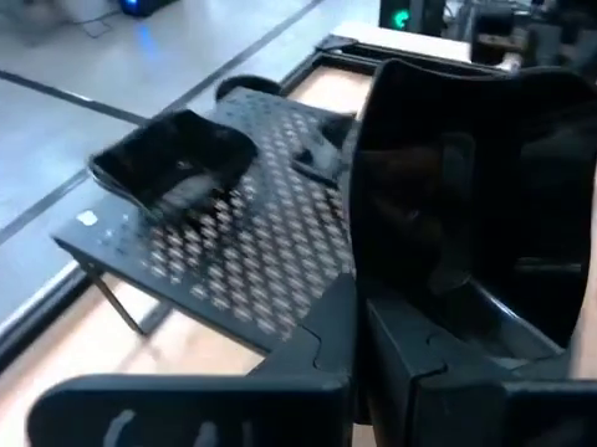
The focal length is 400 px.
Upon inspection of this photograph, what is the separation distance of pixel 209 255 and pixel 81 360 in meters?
0.205

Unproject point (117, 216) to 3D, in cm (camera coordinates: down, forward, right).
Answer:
(-0.5, 30.9, -13.4)

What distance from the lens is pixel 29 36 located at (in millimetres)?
3264

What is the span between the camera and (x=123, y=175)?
0.283 meters

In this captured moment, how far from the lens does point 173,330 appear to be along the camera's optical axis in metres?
0.395

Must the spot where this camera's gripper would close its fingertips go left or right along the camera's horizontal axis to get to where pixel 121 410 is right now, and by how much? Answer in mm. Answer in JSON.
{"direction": "left", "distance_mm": 33}

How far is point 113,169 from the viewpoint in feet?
0.913

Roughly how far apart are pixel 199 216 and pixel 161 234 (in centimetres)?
2.9

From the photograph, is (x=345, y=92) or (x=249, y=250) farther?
(x=345, y=92)

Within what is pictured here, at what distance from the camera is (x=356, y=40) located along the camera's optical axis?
2.495 feet

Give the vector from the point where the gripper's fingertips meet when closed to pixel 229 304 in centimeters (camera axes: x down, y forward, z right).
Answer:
(2.9, 13.7, -5.9)

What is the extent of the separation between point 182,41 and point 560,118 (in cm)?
329.1

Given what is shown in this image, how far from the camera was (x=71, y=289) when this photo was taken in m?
0.422

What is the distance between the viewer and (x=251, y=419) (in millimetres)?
35

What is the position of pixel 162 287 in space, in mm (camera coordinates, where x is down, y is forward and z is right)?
(40, 259, -85)

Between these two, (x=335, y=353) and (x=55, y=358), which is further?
(x=55, y=358)

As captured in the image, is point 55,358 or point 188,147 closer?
point 188,147

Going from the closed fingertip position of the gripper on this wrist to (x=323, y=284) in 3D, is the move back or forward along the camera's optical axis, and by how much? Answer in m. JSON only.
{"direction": "forward", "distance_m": 0.139}

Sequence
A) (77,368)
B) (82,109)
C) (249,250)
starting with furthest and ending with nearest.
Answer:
(82,109), (77,368), (249,250)

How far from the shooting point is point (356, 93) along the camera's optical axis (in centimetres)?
66.7

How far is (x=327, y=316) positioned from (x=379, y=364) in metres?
0.015

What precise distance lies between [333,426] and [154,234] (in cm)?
27.7

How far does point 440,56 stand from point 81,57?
2.993m

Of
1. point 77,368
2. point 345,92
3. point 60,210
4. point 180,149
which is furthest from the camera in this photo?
point 60,210

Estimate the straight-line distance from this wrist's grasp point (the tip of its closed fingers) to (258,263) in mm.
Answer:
163

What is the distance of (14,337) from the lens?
384mm

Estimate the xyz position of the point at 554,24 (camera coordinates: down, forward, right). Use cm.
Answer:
(-19.8, 38.1, 25.4)
